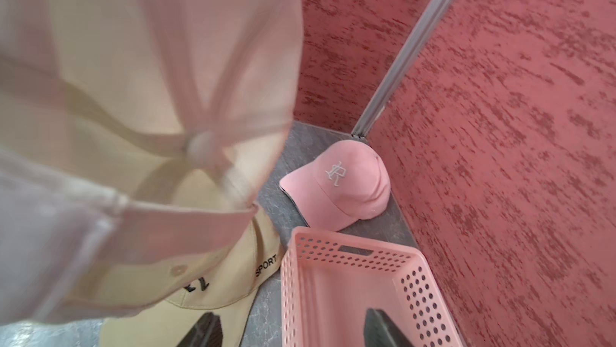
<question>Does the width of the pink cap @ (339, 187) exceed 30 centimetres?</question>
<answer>nope</answer>
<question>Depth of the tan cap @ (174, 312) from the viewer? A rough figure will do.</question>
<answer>31 centimetres</answer>
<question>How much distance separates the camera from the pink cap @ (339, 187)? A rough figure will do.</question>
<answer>53 centimetres</answer>
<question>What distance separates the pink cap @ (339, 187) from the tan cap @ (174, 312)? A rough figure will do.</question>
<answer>35 centimetres</answer>
